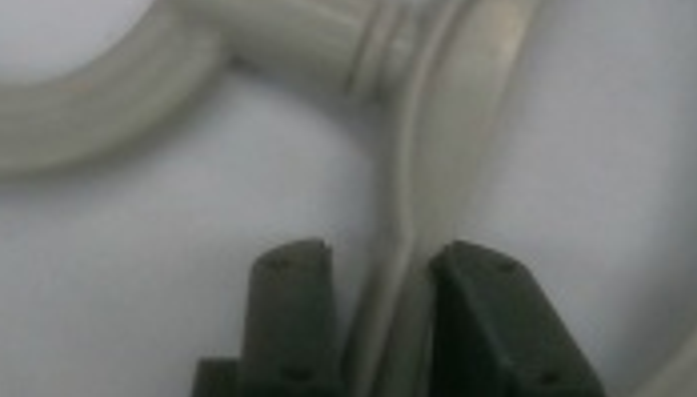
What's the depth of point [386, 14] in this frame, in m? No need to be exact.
roughly 0.09 meters
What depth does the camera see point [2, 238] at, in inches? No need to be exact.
roughly 4 inches
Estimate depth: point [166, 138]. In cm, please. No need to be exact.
roughly 11 centimeters
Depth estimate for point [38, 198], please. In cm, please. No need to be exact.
roughly 10 centimeters
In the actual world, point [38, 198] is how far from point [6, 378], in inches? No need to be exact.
roughly 1 inch
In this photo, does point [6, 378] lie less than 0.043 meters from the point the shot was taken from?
nope
